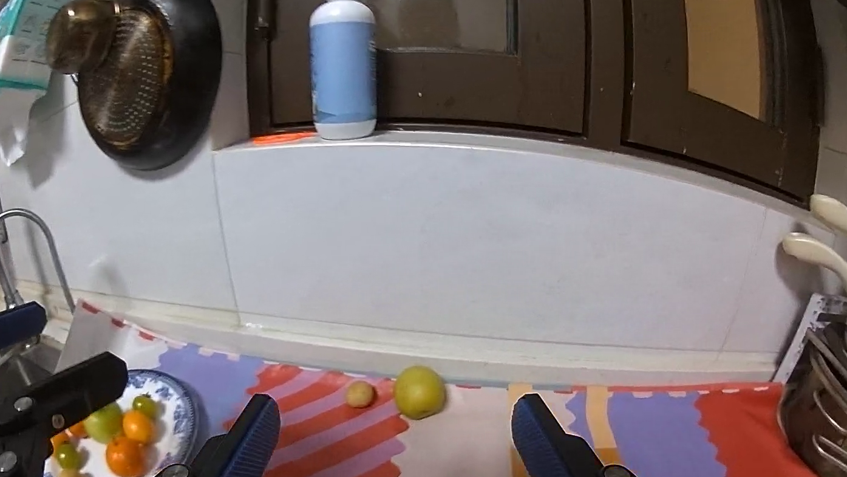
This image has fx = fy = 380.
1. If an object sitting exactly at the photo's centre swapped places with the orange at <125, 456>, which way would the orange at <125, 456> move, right or left?
right
2. A vertical line sweeps across the photo from left to right. Which does it reach last, the orange at <125, 456> or the large yellow fruit at <419, 387>?
the large yellow fruit
3. To push the blue-patterned plate at <176, 423> off the farther of the photo's left and right edges, which side of it do I poke, left or right?
left
4. If the arm must grab whichever item is horizontally nearer the left edge of the image, which does it take, the green fruit at <102, 426> or the large yellow fruit at <419, 387>?
the green fruit
